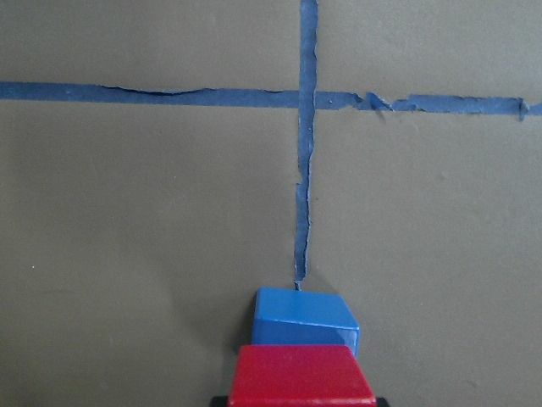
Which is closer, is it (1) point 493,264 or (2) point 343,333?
(2) point 343,333

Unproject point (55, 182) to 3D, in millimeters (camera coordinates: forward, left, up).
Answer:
(226, 124, 13)

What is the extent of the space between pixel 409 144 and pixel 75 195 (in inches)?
7.70

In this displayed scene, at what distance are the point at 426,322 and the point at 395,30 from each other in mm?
173

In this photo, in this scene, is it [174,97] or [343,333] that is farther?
[174,97]

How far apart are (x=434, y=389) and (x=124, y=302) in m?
0.195

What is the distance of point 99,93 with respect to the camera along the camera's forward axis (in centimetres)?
22.3

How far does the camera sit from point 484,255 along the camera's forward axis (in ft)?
0.773

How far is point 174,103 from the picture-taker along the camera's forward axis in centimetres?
22.5

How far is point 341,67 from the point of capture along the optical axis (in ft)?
0.740

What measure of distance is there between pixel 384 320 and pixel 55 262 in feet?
0.648

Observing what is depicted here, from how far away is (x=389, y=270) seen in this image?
23.5cm

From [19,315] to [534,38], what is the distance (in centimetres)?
34.2

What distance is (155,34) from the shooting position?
22.2 cm

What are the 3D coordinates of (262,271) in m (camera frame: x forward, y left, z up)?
(0.233, 0.006, -0.039)

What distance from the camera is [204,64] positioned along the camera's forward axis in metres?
0.224

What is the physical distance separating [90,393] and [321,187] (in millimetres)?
185

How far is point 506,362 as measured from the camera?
24.0cm

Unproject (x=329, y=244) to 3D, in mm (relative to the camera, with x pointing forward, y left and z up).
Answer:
(233, -34, -23)

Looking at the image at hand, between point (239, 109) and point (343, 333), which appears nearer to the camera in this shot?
point (343, 333)

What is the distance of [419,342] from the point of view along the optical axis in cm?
23.8
